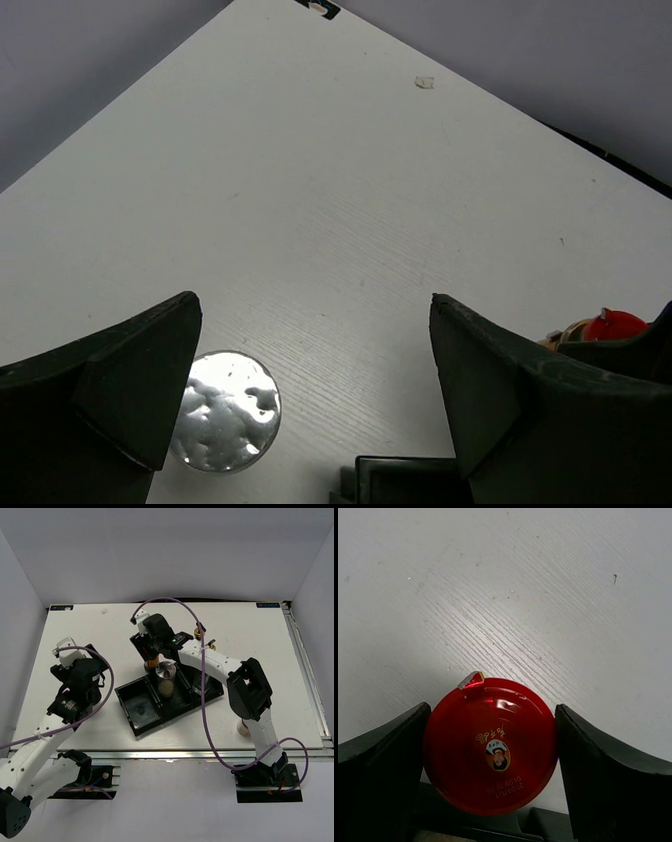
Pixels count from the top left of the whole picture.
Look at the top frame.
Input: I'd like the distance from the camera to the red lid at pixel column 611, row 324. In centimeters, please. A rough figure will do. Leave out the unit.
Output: 28
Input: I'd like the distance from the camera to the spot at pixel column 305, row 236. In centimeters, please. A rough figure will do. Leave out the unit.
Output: 41
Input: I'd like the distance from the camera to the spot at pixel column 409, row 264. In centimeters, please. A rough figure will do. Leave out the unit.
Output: 43
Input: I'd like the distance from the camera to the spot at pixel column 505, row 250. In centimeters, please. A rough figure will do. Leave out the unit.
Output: 46
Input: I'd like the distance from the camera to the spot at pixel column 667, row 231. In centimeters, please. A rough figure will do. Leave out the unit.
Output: 53
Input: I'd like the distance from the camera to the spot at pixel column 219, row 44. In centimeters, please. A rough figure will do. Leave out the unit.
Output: 50
